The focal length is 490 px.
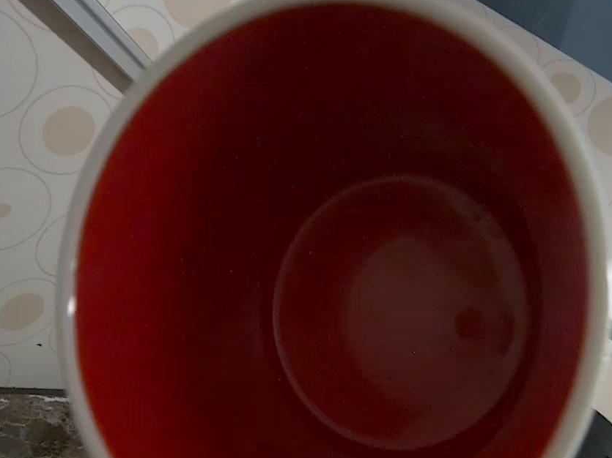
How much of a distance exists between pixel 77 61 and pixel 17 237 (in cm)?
21.1

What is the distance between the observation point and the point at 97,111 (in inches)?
24.91

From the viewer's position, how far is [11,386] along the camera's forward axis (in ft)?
2.493

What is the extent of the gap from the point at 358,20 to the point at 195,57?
0.024m

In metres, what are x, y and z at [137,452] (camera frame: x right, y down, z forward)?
(-0.024, 0.030, 0.072)

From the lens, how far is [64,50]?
1.870 feet

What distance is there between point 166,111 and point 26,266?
682mm

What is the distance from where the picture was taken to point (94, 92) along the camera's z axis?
2.023 ft

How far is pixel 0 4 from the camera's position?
0.509 m

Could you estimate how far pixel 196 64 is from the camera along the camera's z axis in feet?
0.259

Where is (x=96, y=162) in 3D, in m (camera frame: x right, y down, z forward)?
(-0.029, -0.008, 0.077)

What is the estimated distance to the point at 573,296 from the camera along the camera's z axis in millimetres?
64

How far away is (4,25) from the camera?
52.1 centimetres

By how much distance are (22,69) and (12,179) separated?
0.118 m

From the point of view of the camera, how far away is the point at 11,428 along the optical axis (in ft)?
2.102

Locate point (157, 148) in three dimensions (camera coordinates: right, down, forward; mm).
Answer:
(-22, -11, 84)
